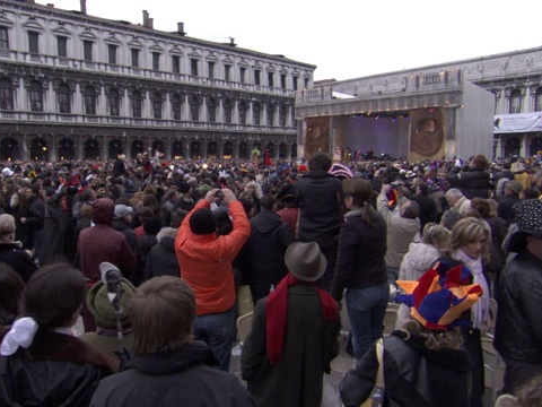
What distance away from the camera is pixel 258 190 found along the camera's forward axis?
27.0ft

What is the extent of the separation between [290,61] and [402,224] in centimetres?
4605

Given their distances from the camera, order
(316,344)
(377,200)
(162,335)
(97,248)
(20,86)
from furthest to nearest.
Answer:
1. (20,86)
2. (377,200)
3. (97,248)
4. (316,344)
5. (162,335)

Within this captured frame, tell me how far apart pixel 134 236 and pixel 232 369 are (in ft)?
6.44

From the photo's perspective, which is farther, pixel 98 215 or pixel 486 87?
pixel 486 87

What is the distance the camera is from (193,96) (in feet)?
136

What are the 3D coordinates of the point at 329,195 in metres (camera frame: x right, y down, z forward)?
(0.61, -0.09, 4.82)

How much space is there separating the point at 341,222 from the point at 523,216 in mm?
1878

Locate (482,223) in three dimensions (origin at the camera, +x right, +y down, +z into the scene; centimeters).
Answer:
(161, 15, 356)

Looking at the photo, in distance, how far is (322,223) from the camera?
485 cm

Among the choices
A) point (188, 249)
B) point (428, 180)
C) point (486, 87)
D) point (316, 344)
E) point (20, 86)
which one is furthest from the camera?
point (486, 87)

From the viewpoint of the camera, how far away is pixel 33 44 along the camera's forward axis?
31579 mm

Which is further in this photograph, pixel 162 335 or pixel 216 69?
pixel 216 69

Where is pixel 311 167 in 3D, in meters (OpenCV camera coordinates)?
(0.44, -0.39, 5.03)

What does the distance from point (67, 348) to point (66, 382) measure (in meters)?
0.15

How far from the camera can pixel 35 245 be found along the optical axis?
7.77 metres

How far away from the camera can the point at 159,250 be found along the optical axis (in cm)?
461

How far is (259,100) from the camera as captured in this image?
46.7 m

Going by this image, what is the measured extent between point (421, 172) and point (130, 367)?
1367cm

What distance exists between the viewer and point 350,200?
13.8 ft

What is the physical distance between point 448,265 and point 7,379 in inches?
99.1

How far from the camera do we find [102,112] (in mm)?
35041
